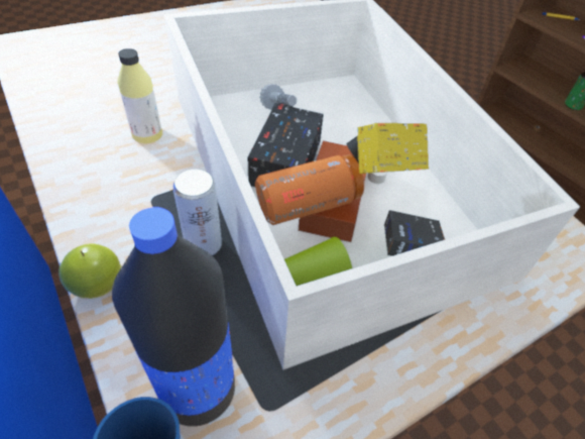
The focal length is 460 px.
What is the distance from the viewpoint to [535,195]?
0.617m

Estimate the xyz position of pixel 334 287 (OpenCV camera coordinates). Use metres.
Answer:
(0.044, 0.070, 0.475)

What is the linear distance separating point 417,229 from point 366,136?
152 millimetres

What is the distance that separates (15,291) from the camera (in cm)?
99.8

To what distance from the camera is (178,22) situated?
0.823 metres

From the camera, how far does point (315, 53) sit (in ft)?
3.163

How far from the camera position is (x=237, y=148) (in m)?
0.854

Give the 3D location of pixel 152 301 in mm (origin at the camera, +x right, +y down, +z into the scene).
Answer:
(-103, 61, 355)

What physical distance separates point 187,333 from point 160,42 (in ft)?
2.897

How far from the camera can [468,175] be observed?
74.3 cm

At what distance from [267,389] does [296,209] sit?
0.778 ft

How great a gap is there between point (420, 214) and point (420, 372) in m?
0.281

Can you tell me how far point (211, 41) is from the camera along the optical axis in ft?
2.850

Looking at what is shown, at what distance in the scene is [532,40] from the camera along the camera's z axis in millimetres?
1793

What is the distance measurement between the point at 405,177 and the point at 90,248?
0.525 meters

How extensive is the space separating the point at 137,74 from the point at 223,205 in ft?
0.839

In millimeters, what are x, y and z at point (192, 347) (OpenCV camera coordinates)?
(-84, 108, 397)

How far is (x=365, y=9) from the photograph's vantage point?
0.927 metres
